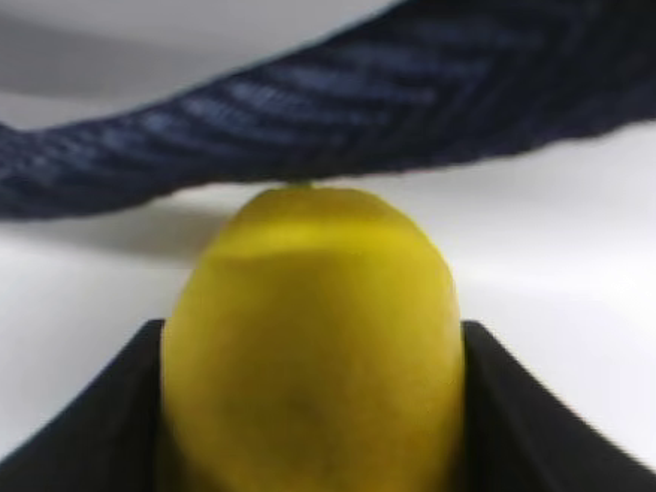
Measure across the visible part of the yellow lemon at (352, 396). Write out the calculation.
Actual size ≈ 3.9 cm
Edge pixels: (163, 394), (461, 398)
Size in pixels = √((461 − 163)² + (398 − 394)²) = 298 px
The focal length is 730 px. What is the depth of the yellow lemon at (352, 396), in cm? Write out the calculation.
Depth = focal length × actual size / size in pixels = 730 × 3.9 / 298 = 9.6 cm
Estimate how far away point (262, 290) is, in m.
0.093
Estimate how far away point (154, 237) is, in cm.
12.3
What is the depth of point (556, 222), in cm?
14.2
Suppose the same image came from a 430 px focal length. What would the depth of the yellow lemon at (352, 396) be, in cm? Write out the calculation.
Depth = focal length × actual size / size in pixels = 430 × 3.9 / 298 = 5.6 cm
